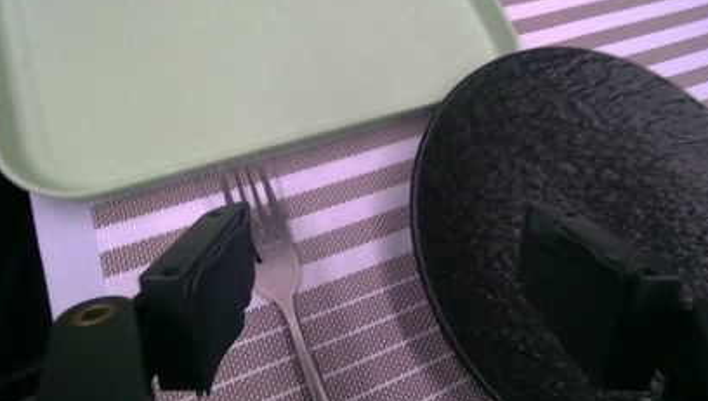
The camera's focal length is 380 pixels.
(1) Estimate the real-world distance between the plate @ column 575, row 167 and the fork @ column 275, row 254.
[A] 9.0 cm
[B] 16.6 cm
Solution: [B]
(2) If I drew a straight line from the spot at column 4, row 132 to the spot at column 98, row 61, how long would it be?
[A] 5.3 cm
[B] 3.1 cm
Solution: [A]
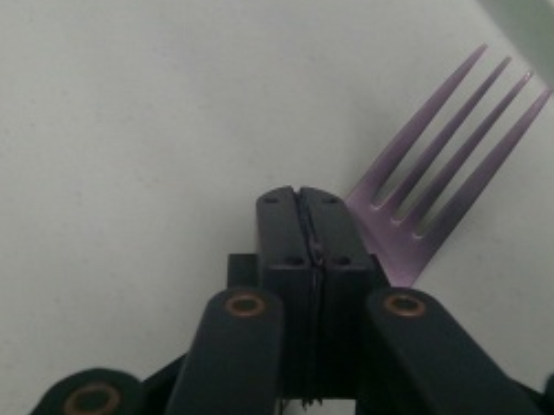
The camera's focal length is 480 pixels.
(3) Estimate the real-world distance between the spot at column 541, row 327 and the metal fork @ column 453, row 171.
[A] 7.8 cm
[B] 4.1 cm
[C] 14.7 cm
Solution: [B]
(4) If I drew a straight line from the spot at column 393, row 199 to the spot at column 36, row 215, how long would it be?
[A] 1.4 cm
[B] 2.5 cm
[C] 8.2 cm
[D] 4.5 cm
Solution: [C]
